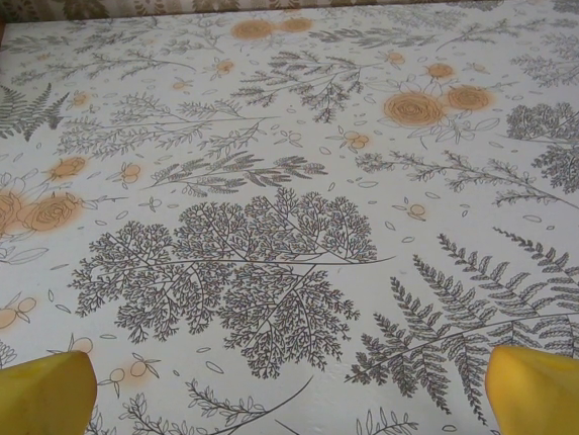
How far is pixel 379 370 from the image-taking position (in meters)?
0.162

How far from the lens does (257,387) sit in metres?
0.160

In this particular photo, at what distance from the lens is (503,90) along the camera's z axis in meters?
0.283

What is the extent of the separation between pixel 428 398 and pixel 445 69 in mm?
247

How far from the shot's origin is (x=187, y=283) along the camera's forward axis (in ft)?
0.636

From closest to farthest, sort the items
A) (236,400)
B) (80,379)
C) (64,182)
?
(80,379), (236,400), (64,182)

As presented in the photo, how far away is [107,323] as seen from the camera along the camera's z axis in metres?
0.182

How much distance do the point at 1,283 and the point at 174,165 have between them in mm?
113

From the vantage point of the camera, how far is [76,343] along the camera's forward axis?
0.177m

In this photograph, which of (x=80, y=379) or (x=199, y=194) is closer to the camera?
(x=80, y=379)

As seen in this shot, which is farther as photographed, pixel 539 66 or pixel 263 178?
pixel 539 66

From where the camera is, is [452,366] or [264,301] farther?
[264,301]

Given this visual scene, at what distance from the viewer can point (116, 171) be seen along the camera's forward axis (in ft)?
0.821

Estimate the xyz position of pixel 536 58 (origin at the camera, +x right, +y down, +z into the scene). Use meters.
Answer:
(0.193, -0.125, 0.308)

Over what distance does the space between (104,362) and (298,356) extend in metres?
0.085

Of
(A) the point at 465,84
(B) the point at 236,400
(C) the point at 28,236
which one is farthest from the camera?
(A) the point at 465,84

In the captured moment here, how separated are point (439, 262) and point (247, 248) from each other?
0.096 metres

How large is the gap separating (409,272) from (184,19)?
1.119ft

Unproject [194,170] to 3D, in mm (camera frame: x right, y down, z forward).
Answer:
(-59, -29, 247)

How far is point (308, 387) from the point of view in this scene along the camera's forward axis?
0.159m

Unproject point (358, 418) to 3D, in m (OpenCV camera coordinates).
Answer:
(0.026, 0.077, 0.151)

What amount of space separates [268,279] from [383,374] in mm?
67

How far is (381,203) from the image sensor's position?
0.722 feet
